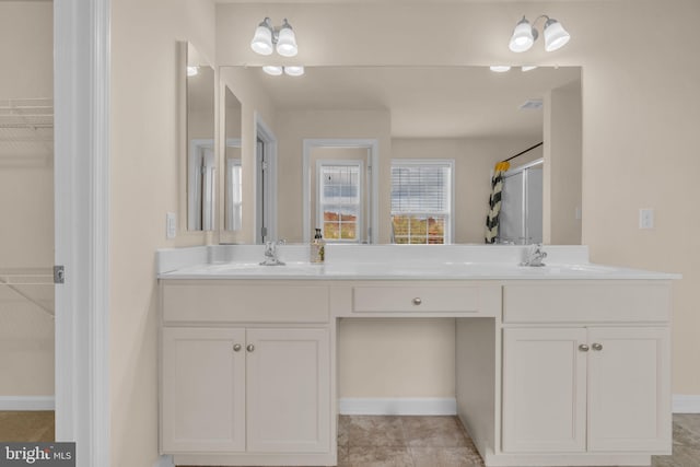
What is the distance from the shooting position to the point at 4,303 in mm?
2240

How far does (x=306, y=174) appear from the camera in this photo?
2162 mm

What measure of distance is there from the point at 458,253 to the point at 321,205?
801 mm

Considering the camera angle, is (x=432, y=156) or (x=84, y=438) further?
(x=432, y=156)

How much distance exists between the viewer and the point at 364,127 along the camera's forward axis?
7.09 feet

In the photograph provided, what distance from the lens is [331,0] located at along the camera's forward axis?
7.03ft

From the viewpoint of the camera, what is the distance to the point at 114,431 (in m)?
1.27

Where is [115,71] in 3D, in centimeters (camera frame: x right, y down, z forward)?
(-75, -52, 126)

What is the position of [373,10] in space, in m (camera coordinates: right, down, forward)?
(0.13, -1.23, 2.17)

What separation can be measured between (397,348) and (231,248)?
1.06 meters

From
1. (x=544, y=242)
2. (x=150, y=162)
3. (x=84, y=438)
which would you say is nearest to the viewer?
(x=84, y=438)

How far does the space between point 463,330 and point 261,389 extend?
1.05m

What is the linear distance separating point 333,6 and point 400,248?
1388mm

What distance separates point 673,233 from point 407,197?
1455 mm

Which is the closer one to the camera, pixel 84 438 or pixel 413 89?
pixel 84 438

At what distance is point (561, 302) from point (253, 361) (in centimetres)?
125

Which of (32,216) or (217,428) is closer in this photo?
(217,428)

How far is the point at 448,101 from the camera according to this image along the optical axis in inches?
85.5

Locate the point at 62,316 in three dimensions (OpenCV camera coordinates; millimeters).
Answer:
(-862, 249, 1176)

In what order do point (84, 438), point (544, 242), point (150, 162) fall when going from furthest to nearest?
point (544, 242) → point (150, 162) → point (84, 438)

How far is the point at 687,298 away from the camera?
2141mm

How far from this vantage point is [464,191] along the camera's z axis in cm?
214

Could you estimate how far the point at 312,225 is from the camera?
2160 mm
